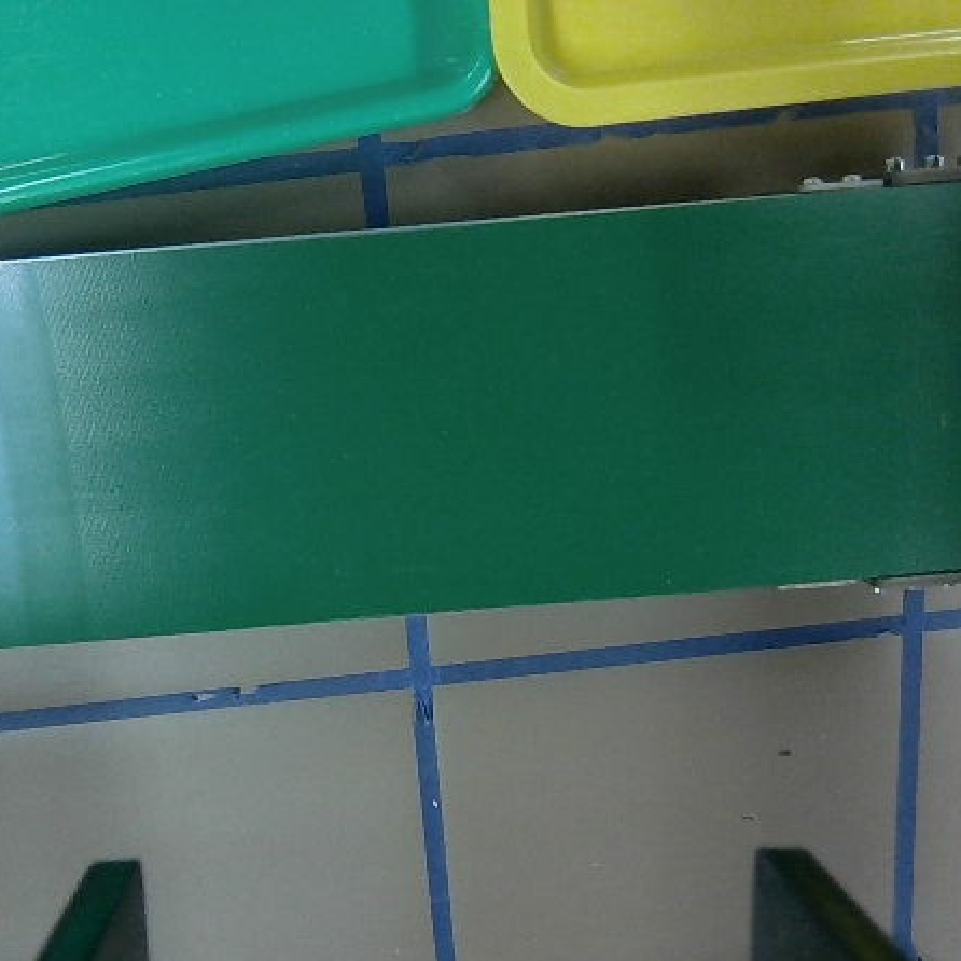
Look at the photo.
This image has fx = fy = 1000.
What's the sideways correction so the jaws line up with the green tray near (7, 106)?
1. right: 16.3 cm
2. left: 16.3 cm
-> 2
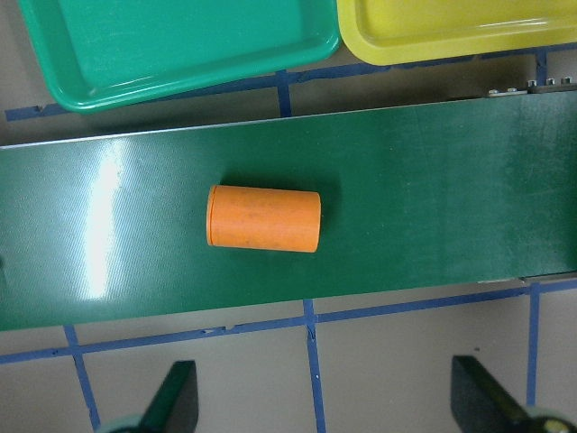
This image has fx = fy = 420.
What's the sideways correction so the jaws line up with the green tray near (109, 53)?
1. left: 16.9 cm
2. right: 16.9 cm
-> 1
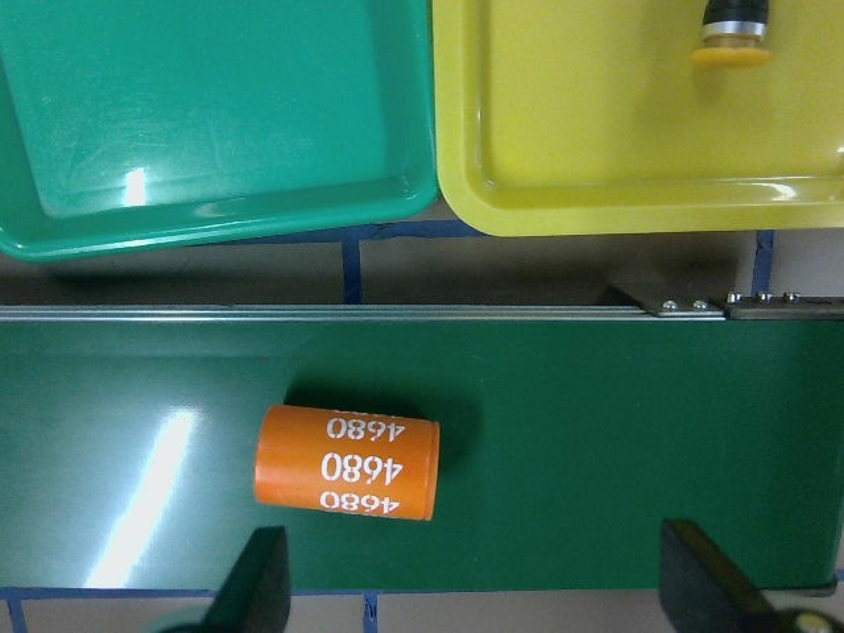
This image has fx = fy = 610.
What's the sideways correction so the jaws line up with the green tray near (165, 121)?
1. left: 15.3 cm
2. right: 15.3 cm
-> 1
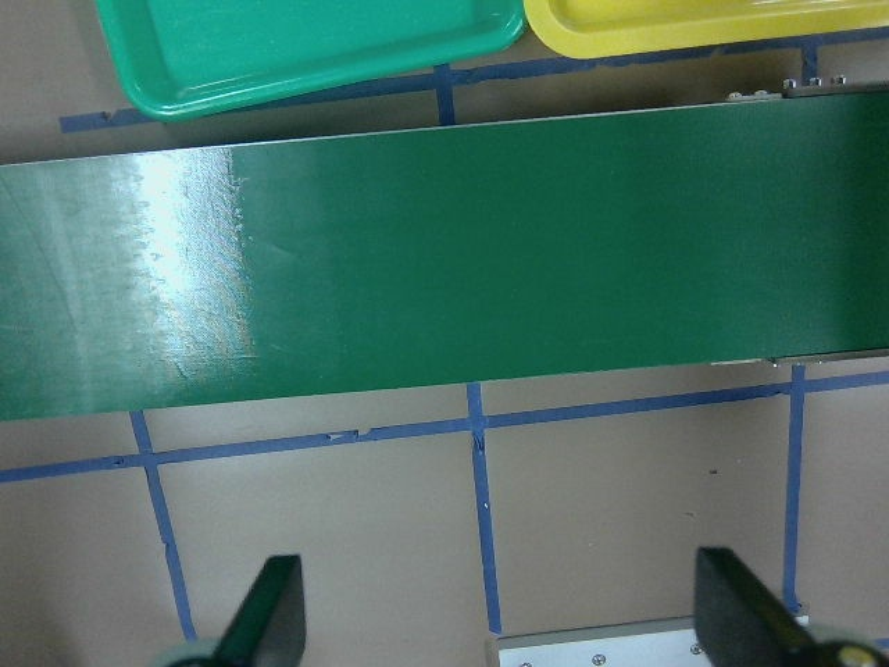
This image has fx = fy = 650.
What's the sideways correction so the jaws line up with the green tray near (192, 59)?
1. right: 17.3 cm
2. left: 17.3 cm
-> 2
